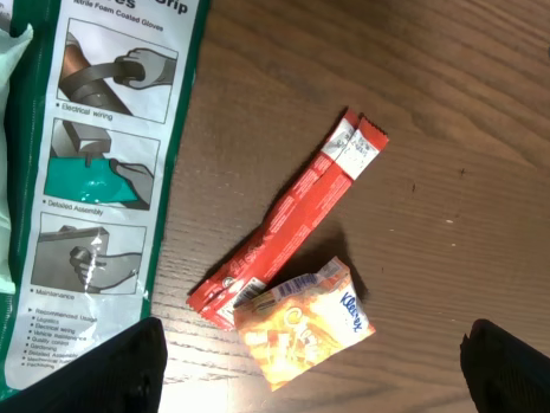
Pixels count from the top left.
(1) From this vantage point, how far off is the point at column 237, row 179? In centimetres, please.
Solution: Roughly 23.1cm.
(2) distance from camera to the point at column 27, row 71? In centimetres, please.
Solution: I'd say 19.1cm.
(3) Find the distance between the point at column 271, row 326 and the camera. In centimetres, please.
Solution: 21.2cm.
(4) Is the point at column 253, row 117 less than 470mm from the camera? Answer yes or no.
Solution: yes
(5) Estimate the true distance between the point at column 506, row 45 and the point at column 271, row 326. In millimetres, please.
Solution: ~237mm
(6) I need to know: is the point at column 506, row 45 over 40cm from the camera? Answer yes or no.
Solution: no
